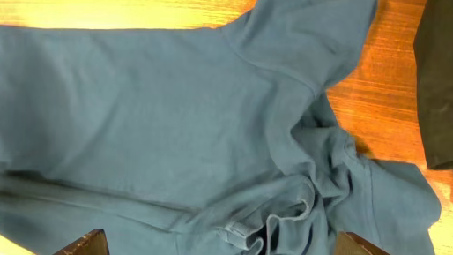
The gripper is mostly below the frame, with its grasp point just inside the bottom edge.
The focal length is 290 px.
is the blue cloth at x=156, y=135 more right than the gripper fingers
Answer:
no
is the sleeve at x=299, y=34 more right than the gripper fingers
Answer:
yes
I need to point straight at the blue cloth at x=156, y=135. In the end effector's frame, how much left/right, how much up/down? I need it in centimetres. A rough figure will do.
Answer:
10 cm to the left, then 8 cm down
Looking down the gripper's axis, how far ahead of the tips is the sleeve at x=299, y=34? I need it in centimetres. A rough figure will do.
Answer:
31 cm
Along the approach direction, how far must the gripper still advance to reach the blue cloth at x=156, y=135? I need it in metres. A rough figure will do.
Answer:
0.28 m
